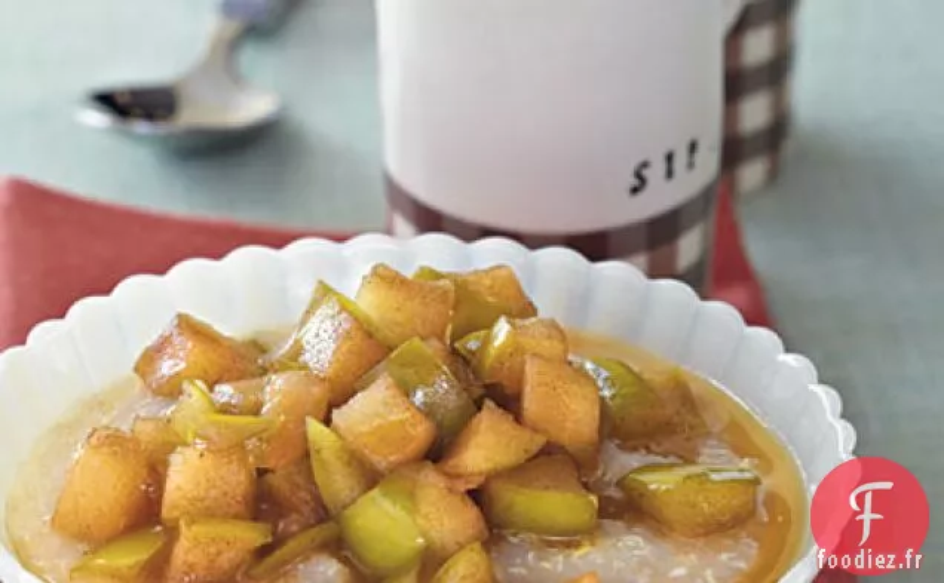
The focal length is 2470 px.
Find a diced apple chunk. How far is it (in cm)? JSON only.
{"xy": [693, 496], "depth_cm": 45.8}
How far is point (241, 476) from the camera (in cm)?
44.7
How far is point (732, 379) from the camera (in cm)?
51.2
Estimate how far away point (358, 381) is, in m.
0.465
